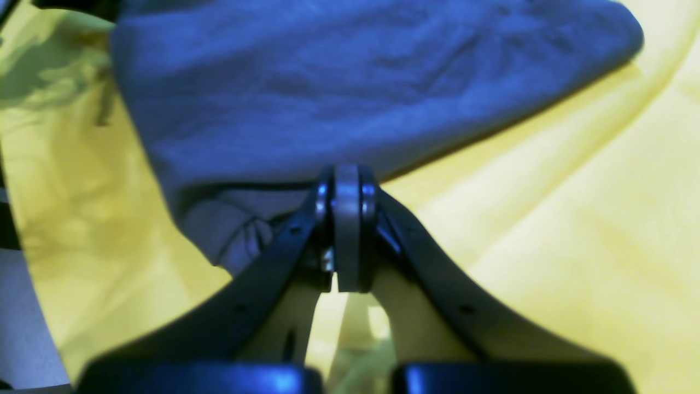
point (x=126, y=114) camera distance - 24.4 centimeters
camera depth of point (x=220, y=326) - 5.3 centimeters
closest to lens, point (x=622, y=132) or point (x=38, y=210) - point (x=622, y=132)
point (x=532, y=50) z distance from camera - 19.7 centimeters
depth of point (x=459, y=279) - 6.6 centimeters
point (x=430, y=34) depth value - 21.2 centimeters
point (x=430, y=34) → point (x=622, y=132) length - 13.6 centimeters
